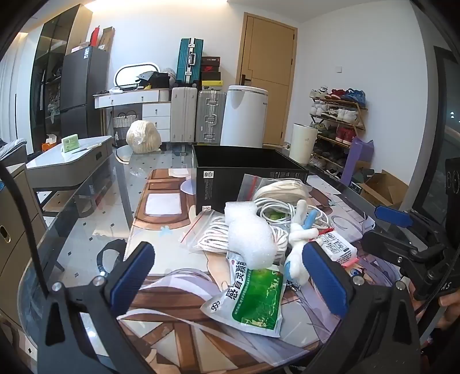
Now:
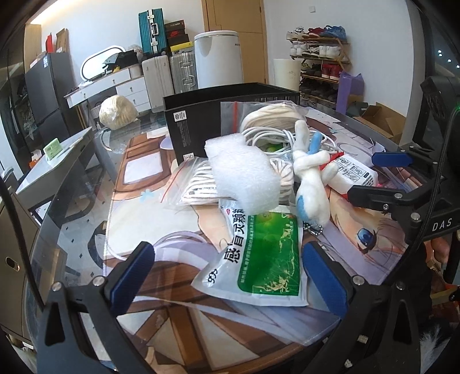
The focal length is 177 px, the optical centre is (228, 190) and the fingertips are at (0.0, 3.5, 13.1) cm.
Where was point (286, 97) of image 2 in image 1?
[296, 173]
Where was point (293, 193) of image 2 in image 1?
[284, 257]
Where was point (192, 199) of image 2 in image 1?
[206, 246]
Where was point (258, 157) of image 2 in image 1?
[264, 229]
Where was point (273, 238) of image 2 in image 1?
[262, 287]
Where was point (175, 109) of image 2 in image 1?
[206, 168]
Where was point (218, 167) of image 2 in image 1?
[234, 231]
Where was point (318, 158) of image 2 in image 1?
[309, 233]
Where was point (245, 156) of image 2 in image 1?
[255, 226]
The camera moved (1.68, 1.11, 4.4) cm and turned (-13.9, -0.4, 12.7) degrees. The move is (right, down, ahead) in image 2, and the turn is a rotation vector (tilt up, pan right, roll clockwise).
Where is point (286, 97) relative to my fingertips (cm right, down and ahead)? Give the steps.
Same point in image 1: (296, 173)
Lens distortion: too large to triangulate
Depth ≈ 19.5 cm
Right of the camera ≈ 7.3 cm
Down from the camera ≈ -12.0 cm
From the fingertips = (right, down, depth) − fingertips = (7.3, -12.0, 19.5) − (0.0, 3.5, 13.1) = (7.3, -15.5, 6.4) cm
Between the fingers? no
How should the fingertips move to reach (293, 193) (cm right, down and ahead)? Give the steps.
Same point in image 1: (284, 257)
Lens distortion: small
Without the rotation = (284, 257) rotated by (13.9, 0.4, -12.7) degrees = (291, 199)
Disparity in y = 199 − 193 = 6 px, too small to triangulate
Depth ≈ 13.2 cm
Right of the camera ≈ 5.1 cm
Down from the camera ≈ 0.2 cm
From the fingertips = (right, down, depth) − fingertips = (5.1, 0.2, 13.2) − (0.0, 3.5, 13.1) = (5.1, -3.3, 0.1) cm
Between the fingers? no
